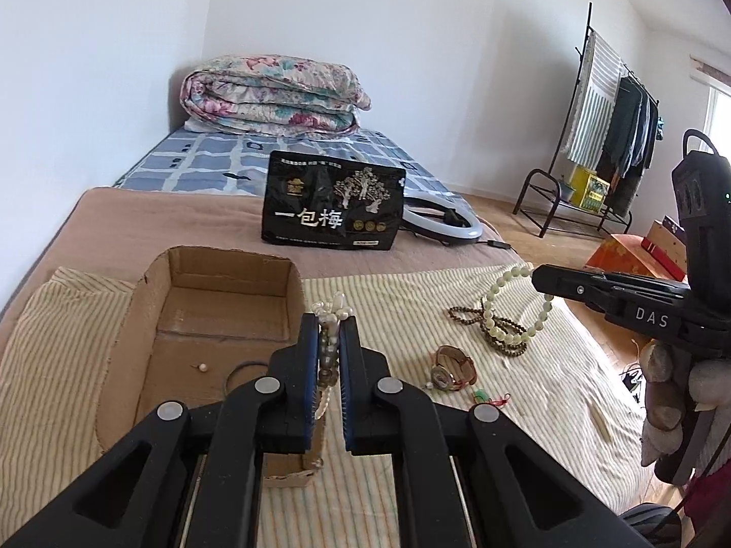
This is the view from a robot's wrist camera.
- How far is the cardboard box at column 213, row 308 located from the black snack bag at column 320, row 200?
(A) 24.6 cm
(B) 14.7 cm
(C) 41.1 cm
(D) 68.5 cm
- A
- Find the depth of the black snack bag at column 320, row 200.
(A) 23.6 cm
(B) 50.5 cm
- B
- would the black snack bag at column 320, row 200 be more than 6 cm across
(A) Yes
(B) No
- A
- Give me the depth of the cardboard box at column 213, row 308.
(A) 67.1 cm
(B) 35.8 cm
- B
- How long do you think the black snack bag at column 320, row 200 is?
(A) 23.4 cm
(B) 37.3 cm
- A
